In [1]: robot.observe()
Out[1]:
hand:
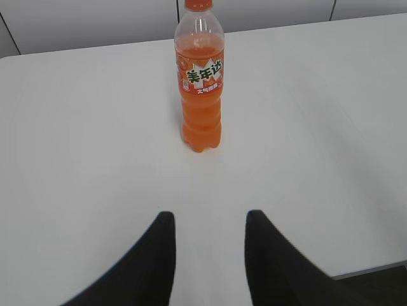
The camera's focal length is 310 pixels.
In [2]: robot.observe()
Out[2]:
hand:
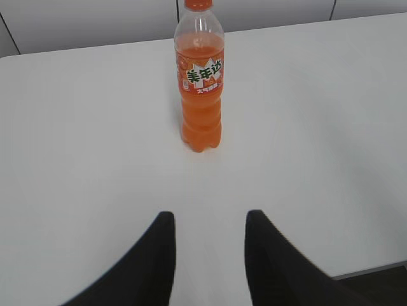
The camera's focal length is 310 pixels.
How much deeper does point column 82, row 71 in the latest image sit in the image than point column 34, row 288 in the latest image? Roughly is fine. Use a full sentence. The distance from the camera to point column 82, row 71 in the latest image exceeds that to point column 34, row 288 in the latest image by 284 mm.
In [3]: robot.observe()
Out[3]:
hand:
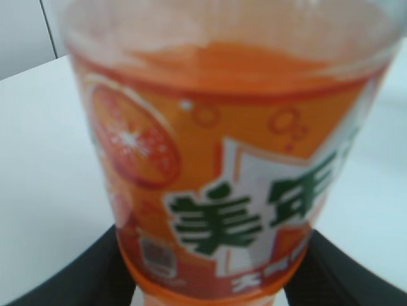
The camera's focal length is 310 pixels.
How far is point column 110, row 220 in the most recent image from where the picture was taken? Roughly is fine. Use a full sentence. The camera depth at point column 110, row 220 in the most recent image is 220 mm.
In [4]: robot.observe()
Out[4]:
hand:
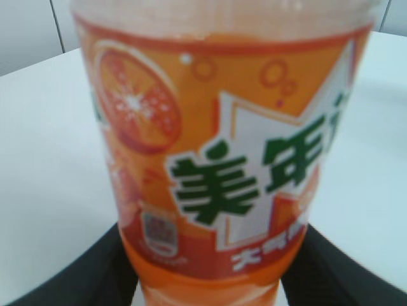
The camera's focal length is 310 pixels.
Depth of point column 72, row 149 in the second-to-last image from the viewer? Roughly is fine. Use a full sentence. Seen from the camera, point column 72, row 149 in the second-to-last image lies at a depth of 286 mm.
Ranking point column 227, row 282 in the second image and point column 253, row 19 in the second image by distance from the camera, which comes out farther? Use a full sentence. From the camera's viewpoint, the farther of point column 227, row 282 in the second image and point column 253, row 19 in the second image is point column 253, row 19 in the second image.
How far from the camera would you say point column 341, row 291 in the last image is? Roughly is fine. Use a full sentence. Point column 341, row 291 in the last image has a depth from the camera of 71 mm.
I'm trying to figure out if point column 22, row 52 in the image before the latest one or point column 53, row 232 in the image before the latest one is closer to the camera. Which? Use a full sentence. Of point column 53, row 232 in the image before the latest one and point column 22, row 52 in the image before the latest one, the one nearer the lens is point column 53, row 232 in the image before the latest one.
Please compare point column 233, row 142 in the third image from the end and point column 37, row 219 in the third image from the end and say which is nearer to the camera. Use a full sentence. Looking at point column 233, row 142 in the third image from the end and point column 37, row 219 in the third image from the end, the camera sits closer to point column 37, row 219 in the third image from the end.
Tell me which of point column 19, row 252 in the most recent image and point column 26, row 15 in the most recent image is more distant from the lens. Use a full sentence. In terms of distance to the camera, between point column 19, row 252 in the most recent image and point column 26, row 15 in the most recent image the larger belongs to point column 26, row 15 in the most recent image.
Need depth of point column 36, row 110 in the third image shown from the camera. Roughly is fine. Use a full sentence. The z-distance from the camera to point column 36, row 110 in the third image shown is 344 mm.
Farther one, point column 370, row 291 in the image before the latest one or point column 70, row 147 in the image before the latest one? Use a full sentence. Of the two, point column 370, row 291 in the image before the latest one and point column 70, row 147 in the image before the latest one, the farther is point column 70, row 147 in the image before the latest one.
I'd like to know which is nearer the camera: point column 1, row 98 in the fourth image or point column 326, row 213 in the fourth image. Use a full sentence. Out of point column 1, row 98 in the fourth image and point column 326, row 213 in the fourth image, closest to the camera is point column 326, row 213 in the fourth image.
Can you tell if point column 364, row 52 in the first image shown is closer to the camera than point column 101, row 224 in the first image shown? No.
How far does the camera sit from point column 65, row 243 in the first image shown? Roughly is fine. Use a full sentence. The distance between the lens and point column 65, row 243 in the first image shown is 375 mm.
